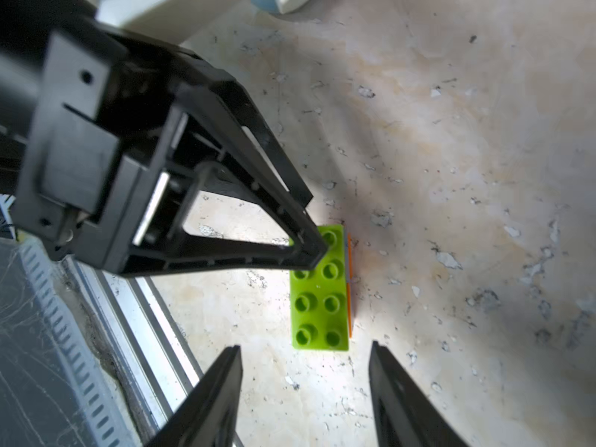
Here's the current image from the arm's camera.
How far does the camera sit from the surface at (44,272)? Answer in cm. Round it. Looks like 28 cm.
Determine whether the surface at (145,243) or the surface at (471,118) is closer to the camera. The surface at (145,243), by the look of it.
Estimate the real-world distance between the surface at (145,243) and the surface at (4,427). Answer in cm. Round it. About 38 cm.
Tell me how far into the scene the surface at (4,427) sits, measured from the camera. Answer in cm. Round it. Estimated at 28 cm.
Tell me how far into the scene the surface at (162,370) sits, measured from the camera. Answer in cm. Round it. I'd say 24 cm.
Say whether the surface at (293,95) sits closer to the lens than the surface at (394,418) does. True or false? false
